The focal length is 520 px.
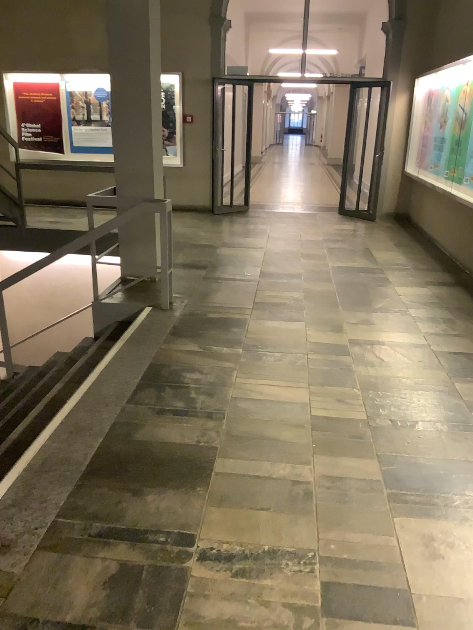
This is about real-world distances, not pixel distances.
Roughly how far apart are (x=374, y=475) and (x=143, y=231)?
9.33ft

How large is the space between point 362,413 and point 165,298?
214 centimetres

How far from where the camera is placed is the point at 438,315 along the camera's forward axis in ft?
14.5

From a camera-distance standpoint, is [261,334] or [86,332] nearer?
[261,334]

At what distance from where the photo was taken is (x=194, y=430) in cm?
271

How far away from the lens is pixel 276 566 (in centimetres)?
188

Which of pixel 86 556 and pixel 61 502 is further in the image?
pixel 61 502

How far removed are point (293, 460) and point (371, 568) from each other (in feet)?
2.23

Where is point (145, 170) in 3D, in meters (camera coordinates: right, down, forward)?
(-0.83, -1.28, 4.84)

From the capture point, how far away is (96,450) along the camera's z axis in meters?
2.51

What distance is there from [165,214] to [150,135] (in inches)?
34.3

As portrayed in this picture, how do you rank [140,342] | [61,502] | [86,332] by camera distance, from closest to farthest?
[61,502], [140,342], [86,332]

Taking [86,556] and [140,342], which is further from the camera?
[140,342]

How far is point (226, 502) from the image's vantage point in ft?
7.22

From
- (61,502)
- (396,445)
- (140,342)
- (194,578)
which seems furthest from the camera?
(140,342)

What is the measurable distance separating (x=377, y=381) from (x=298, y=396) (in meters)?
0.56

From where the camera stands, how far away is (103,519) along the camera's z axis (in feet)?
6.81

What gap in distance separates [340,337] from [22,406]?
2313 millimetres

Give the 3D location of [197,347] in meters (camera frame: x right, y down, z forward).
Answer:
(-0.27, 0.28, 3.72)

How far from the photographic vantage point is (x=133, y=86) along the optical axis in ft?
15.3

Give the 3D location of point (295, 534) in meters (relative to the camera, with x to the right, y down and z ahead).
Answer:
(0.23, 0.88, 2.03)

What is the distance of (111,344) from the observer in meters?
3.89

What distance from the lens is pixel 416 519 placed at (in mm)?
2117
